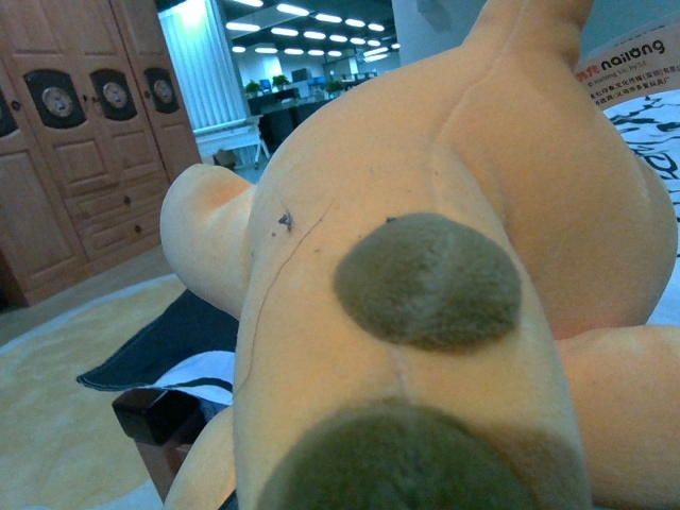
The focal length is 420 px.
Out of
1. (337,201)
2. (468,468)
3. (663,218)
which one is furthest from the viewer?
(663,218)

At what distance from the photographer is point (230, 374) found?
28.3 centimetres

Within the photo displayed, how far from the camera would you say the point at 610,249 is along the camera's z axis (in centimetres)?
9.3

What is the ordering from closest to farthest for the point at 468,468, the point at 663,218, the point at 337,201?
1. the point at 468,468
2. the point at 337,201
3. the point at 663,218

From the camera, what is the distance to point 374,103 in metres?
0.093

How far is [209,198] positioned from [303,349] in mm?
82

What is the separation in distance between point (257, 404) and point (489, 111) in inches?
2.98

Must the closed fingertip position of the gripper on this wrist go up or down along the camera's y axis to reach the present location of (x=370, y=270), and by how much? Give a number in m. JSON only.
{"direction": "up", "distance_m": 0.021}

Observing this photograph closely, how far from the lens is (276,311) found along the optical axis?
0.067 meters

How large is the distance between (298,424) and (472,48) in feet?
0.315

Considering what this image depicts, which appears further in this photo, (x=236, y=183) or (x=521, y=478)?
(x=236, y=183)

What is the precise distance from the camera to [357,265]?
0.063 meters

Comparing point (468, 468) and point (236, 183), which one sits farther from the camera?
point (236, 183)

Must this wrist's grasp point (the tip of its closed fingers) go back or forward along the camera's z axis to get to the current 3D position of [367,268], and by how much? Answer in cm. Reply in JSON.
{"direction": "back", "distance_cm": 3.8}

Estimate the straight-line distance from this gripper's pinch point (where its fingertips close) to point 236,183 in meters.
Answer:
0.072

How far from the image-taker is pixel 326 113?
0.319 ft

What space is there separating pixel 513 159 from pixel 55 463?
1.277 m

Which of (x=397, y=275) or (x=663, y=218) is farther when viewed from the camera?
(x=663, y=218)

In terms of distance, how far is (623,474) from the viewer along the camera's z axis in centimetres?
7.1

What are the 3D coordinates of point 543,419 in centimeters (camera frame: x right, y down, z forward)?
(2.7, 2.1, 5.7)

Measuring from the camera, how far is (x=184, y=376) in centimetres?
29.5

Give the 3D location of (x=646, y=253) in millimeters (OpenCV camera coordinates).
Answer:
(70, -1, 96)

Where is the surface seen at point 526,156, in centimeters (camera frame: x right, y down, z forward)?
(4.0, -2.2, 9.0)

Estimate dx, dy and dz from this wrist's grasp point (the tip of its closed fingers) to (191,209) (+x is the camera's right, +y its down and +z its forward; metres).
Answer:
(-0.052, -0.038, 0.026)

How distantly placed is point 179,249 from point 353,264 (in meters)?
0.079

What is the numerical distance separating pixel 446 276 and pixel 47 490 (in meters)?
1.214

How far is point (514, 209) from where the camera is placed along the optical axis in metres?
0.089
